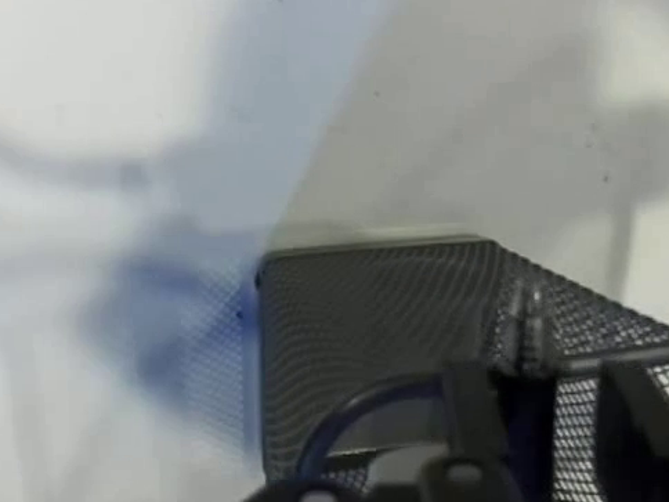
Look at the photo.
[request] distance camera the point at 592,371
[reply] 18.2 cm
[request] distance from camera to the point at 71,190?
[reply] 25.2 cm
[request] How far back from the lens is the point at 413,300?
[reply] 23.9 cm
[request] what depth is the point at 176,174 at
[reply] 25.8 cm
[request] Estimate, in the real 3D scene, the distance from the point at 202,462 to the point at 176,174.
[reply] 8.6 cm
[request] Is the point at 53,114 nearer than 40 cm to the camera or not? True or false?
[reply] True
